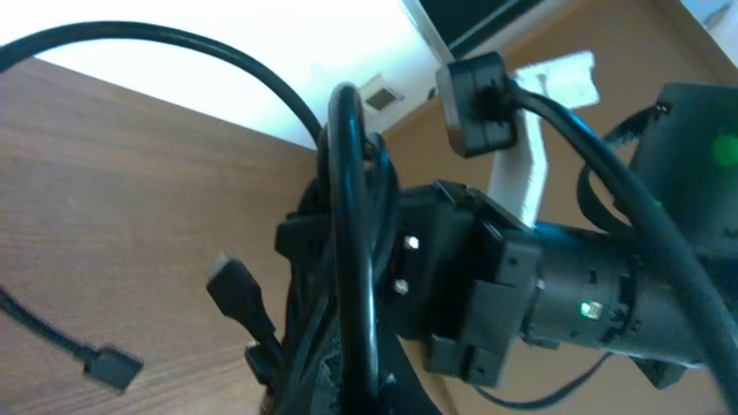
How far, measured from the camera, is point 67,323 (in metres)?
0.34

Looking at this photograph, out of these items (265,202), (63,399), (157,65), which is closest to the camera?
(63,399)

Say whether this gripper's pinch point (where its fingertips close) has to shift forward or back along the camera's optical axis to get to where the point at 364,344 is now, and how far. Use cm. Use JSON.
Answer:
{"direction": "back", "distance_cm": 2.5}

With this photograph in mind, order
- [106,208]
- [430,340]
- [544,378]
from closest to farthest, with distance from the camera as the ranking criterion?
1. [430,340]
2. [106,208]
3. [544,378]

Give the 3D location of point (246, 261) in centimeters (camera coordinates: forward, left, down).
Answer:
(56.2, 18.6, 7.9)

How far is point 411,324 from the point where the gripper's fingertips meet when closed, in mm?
78

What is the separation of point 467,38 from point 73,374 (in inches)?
37.83

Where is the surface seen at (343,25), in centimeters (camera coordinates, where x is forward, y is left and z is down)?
(60.8, 4.4, -29.7)

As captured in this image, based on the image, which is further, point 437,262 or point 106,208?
point 106,208

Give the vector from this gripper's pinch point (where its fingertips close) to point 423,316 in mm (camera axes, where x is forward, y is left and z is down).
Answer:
(71, -25, 14)

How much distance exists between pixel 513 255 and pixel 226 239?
0.49 m

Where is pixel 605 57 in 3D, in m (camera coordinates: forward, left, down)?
(0.796, -0.507, -0.325)

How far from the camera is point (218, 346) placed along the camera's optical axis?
45.3cm

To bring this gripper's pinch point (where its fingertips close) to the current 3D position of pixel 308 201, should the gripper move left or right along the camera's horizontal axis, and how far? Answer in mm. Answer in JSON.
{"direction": "left", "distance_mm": 29}

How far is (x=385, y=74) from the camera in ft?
2.56

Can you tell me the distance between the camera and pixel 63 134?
42.3 centimetres

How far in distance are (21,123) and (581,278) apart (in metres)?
0.53

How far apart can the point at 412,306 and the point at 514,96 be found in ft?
0.32

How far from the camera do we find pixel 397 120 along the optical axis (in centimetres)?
98.1

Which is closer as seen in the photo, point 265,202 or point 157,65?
point 157,65

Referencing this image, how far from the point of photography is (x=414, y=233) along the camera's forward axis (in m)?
0.16

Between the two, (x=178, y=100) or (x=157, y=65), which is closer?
(x=157, y=65)

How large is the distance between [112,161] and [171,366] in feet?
0.84

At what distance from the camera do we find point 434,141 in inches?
37.52

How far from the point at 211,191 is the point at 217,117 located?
0.18 metres

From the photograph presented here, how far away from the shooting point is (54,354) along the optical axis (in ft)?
1.04

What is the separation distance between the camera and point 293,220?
0.593 feet
